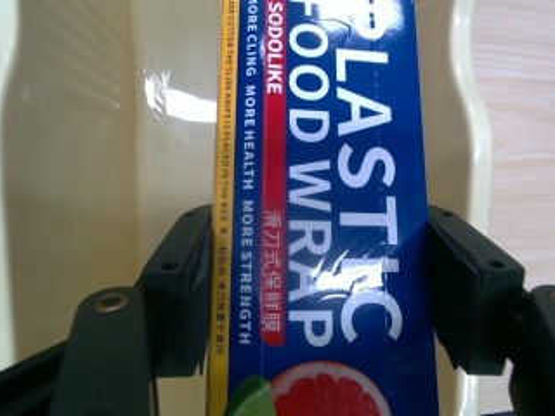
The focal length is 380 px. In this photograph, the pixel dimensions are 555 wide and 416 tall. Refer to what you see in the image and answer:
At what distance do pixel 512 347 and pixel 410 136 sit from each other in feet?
0.179

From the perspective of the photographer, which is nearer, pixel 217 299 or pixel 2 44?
pixel 217 299

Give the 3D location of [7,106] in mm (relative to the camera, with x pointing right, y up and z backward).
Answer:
(-82, 31, -114)

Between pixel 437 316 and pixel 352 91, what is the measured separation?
0.060 metres

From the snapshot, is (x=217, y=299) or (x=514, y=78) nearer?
(x=217, y=299)

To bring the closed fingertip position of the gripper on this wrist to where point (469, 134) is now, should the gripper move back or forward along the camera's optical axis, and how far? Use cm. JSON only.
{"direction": "forward", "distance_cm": 1.9}

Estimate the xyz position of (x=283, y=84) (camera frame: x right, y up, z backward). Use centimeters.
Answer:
(0.2, 3.2, -9.7)

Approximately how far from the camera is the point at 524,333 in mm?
68

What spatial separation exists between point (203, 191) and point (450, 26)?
18.2cm

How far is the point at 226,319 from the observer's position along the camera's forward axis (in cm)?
8.5

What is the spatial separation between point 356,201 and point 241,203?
0.092ft

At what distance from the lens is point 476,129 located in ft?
0.434

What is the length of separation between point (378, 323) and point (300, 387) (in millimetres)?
23

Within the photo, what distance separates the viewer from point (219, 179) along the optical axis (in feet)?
0.302

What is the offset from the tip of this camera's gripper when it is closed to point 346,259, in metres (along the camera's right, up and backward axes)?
(0.006, -0.005, 0.024)

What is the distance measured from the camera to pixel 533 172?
1.027 ft

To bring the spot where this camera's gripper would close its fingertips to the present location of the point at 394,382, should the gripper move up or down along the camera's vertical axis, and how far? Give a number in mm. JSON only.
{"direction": "down", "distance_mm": 32}

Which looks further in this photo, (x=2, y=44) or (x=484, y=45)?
(x=484, y=45)

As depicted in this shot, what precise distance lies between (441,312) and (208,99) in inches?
8.60

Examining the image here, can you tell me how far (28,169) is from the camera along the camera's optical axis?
4.89 inches

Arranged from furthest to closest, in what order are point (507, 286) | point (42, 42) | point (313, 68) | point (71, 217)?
point (71, 217) → point (42, 42) → point (313, 68) → point (507, 286)

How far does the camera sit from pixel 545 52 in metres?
0.302

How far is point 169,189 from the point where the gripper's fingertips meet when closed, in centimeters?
17.3

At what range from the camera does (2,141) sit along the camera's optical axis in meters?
0.111

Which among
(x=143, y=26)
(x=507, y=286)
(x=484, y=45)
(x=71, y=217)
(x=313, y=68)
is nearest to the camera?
(x=507, y=286)

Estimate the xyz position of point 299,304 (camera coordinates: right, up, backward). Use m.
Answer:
(0.005, -0.022, -0.087)

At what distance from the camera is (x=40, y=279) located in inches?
5.11
